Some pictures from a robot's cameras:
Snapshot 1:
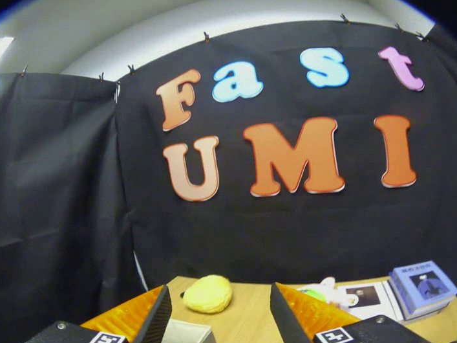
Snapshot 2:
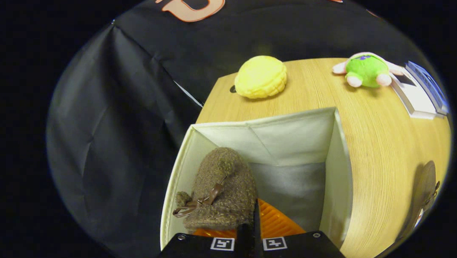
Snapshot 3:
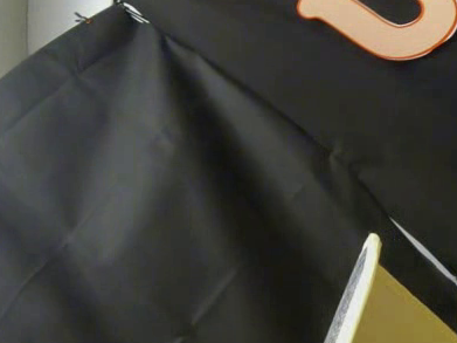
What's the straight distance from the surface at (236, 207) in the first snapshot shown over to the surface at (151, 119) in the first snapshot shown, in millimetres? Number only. 733
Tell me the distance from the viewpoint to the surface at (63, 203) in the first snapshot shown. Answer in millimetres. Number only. 778
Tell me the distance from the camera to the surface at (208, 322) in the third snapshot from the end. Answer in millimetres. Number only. 496
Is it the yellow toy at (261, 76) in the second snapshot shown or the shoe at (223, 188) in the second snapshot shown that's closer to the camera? shoe
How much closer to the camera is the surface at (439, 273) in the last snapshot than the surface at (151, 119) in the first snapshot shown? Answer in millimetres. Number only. 162
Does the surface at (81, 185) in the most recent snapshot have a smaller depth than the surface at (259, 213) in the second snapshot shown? No
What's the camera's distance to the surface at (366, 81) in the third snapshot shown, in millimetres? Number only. 888
